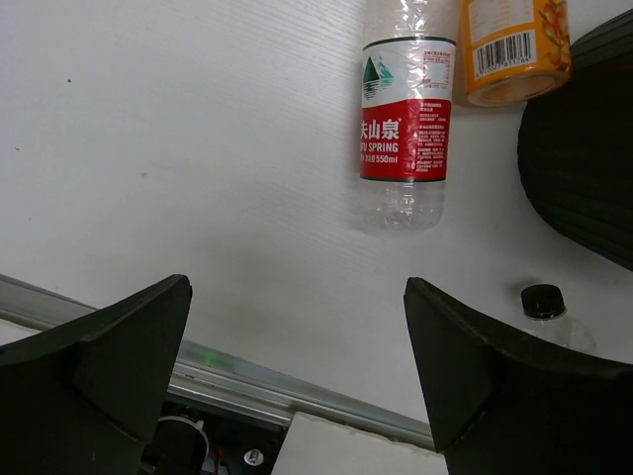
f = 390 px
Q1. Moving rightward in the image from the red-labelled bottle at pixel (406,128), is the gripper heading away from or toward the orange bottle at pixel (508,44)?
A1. toward

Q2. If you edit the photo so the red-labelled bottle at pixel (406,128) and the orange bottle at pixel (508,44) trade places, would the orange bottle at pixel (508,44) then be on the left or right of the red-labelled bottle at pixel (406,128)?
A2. left

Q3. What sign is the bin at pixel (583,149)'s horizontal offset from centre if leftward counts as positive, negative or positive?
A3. negative

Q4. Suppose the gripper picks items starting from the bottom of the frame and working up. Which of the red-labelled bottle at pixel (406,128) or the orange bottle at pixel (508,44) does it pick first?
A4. the red-labelled bottle

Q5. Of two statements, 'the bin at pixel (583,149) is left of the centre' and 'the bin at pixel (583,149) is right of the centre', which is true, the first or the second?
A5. the second

